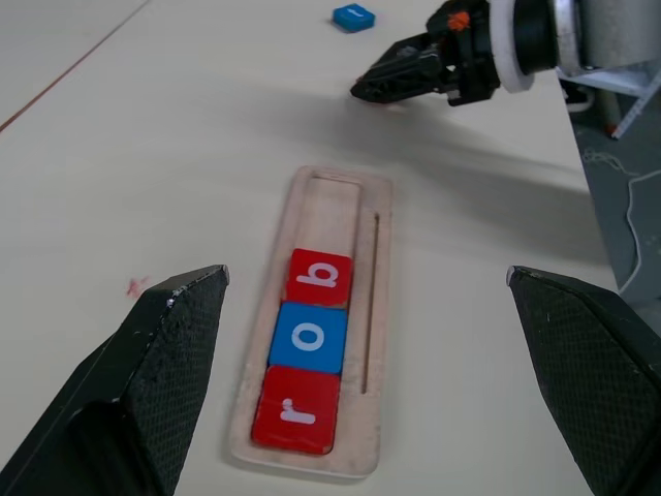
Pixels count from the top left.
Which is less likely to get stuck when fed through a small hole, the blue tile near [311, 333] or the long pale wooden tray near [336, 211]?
the blue tile

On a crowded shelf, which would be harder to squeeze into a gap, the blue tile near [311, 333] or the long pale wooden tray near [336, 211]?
the long pale wooden tray

